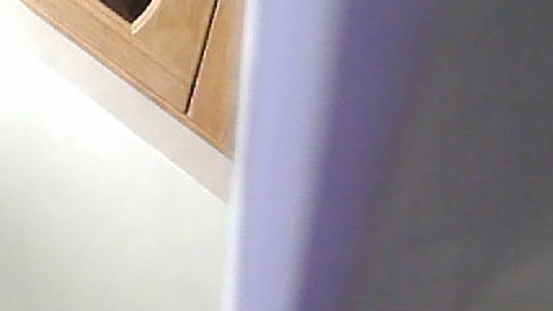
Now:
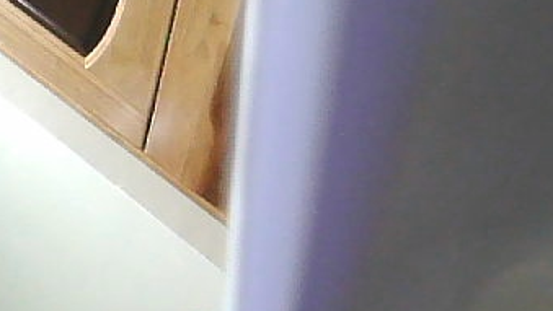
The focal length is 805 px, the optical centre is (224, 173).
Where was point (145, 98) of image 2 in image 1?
[191, 62]
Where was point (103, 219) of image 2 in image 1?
[143, 184]
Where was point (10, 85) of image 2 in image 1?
[54, 54]
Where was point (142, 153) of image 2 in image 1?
[185, 117]
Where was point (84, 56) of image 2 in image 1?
[130, 22]
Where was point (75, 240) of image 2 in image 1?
[114, 207]
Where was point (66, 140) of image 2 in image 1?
[108, 107]
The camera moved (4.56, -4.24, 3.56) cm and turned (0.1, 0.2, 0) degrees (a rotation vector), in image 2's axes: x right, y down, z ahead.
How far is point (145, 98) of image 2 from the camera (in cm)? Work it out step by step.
Same point in image 1: (191, 62)
Lens distortion: small
With the camera's turn undone = (191, 62) rotated by (-0.1, -0.2, 0) degrees = (188, 63)
Parallax in x = 188 - 145 = 43 px
Pixels from centre = 188 - 224 = -36 px
Depth = (focal length × move right - pixels from centre × move ahead) / parallax = (805 × 4.56 - (-36) × 3.56) / 43 = (3670.8 - (-128.16)) / 43 = 3798.96 / 43 = 88.3 cm
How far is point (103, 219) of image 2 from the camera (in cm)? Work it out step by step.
Same point in image 1: (143, 184)
Lens distortion: small
With the camera's turn undone = (143, 184) rotated by (-0.1, -0.2, 0) degrees = (140, 185)
Parallax in x = 140 - 103 = 37 px
Pixels from centre = 140 - 224 = -84 px
Depth = (focal length × move right - pixels from centre × move ahead) / parallax = (805 × 4.56 - (-84) × 3.56) / 37 = (3670.8 - (-299.04)) / 37 = 3969.84 / 37 = 107.3 cm
